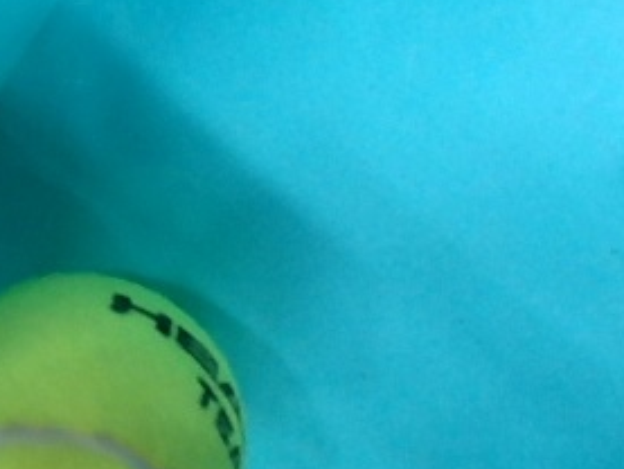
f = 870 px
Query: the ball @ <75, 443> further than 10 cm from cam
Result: yes
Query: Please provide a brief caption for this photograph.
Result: Tennis ball on a blue surface
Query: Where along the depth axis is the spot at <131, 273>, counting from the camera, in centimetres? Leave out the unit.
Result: 21.5
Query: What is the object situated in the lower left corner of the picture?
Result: It is a tennis ball.
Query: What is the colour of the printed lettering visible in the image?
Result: Black
